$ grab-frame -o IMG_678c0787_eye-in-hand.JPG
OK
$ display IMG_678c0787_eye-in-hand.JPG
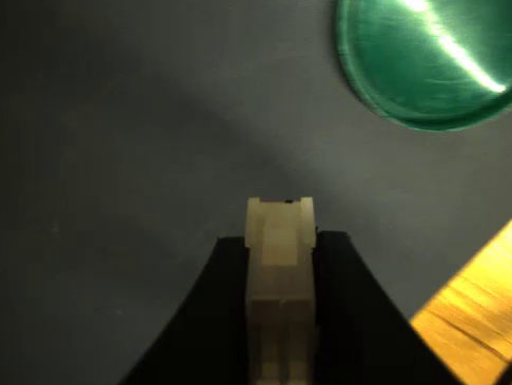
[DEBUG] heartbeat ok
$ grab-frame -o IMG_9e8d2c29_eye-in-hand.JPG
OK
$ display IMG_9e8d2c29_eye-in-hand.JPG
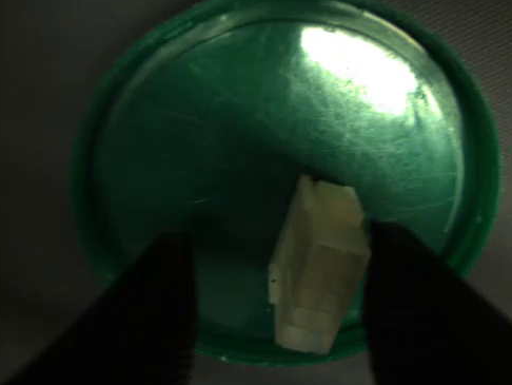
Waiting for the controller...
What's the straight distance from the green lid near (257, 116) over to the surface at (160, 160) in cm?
~2.3 centimeters

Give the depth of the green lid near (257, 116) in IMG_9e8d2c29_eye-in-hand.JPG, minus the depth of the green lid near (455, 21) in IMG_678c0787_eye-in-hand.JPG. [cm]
-6.2 centimeters

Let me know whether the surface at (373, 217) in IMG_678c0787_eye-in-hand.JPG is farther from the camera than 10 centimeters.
Yes

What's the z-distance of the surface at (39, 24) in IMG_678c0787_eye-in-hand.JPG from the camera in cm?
~19.1 centimeters

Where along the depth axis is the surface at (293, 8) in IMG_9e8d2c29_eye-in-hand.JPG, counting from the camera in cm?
~12.1 centimeters

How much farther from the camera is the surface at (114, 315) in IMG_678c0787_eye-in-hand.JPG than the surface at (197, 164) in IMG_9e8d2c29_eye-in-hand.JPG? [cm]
10.2 centimeters

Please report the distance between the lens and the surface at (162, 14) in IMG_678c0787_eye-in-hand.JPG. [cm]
~19.0 centimeters

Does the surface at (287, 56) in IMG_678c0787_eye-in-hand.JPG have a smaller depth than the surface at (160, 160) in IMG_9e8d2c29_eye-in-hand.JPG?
No

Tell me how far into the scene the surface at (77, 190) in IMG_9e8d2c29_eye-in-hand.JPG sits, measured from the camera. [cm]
~13.7 centimeters

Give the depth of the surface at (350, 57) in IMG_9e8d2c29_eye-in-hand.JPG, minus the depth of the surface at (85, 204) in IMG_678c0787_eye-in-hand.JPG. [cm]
-9.2 centimeters

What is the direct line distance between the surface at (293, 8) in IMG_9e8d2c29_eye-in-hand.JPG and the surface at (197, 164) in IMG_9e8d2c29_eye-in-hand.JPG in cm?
~3.8 centimeters

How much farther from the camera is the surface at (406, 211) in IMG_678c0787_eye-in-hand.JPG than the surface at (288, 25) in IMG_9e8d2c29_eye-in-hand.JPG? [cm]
9.5 centimeters

